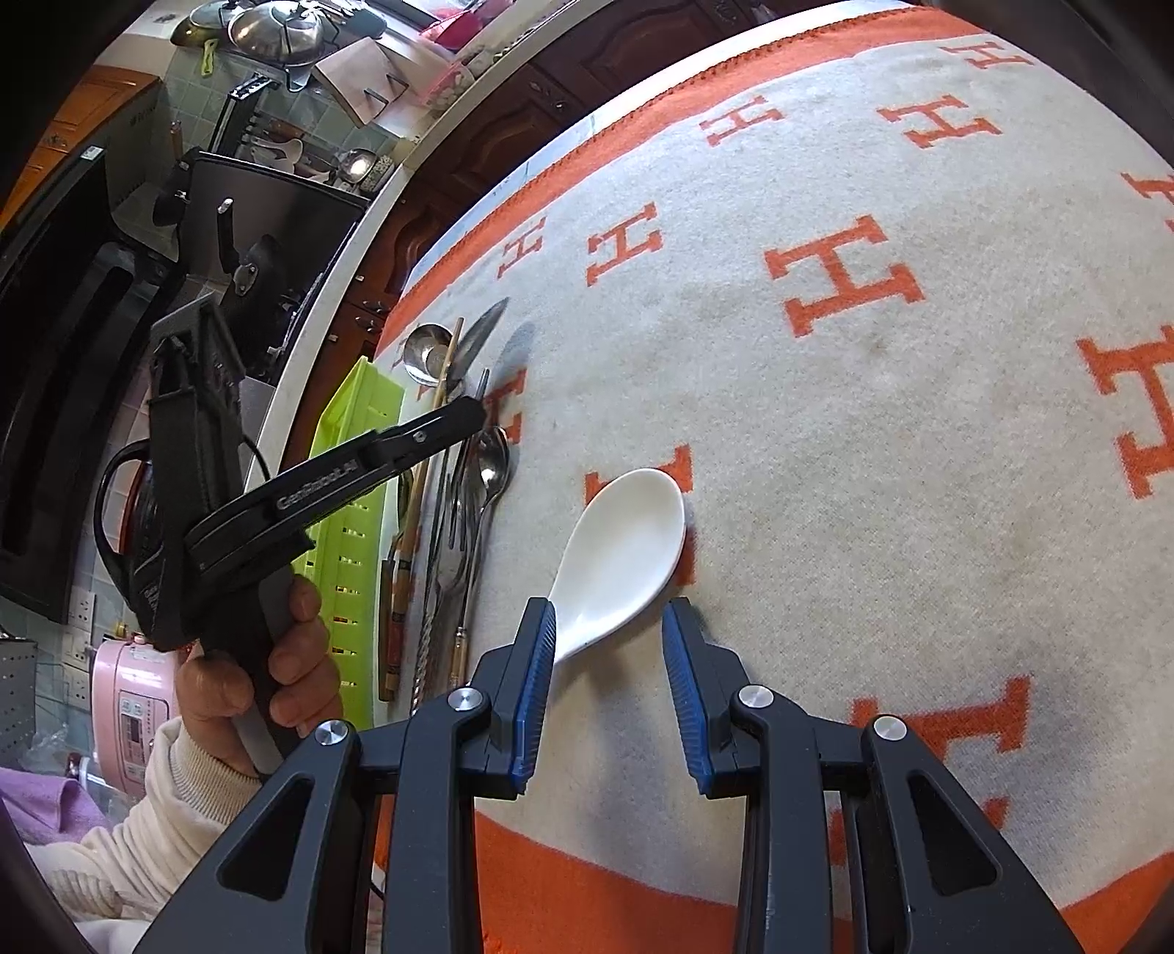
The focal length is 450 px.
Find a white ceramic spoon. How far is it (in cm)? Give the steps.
Location: (621, 555)
Opposite edges: (580, 650), (657, 470)
Size in the image = √((657 − 580)² + (650 − 470)²) = 196 px
Physical size ≈ 6.2 cm
Distance = focal length × physical size ÷ size in the image = 450 × 6.2 ÷ 196 = 14.2 cm
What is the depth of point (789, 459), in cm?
11.9
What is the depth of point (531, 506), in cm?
18.7
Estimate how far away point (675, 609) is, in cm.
11.6
